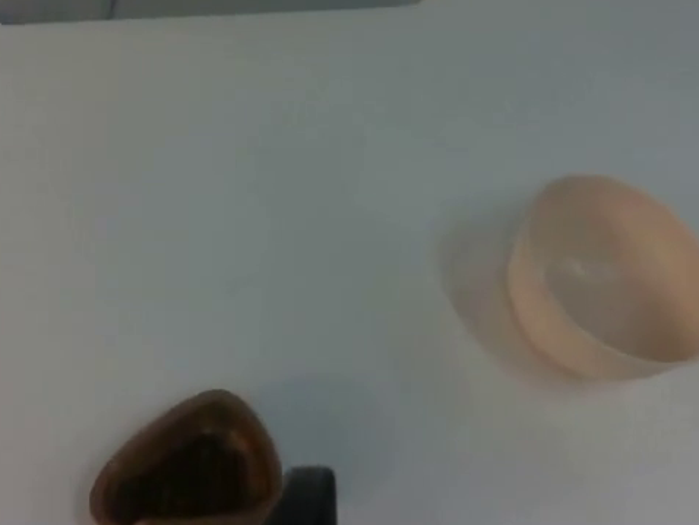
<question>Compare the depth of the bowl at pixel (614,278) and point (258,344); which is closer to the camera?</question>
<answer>point (258,344)</answer>
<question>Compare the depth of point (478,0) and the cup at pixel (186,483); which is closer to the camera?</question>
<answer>the cup at pixel (186,483)</answer>
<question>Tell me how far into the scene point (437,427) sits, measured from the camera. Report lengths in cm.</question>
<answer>53.5 centimetres</answer>
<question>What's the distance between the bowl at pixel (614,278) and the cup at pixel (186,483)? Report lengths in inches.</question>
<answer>13.6 inches</answer>
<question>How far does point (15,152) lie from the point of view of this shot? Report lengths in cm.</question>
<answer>54.7 centimetres</answer>
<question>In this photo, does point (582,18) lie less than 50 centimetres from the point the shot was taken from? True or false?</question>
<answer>false</answer>
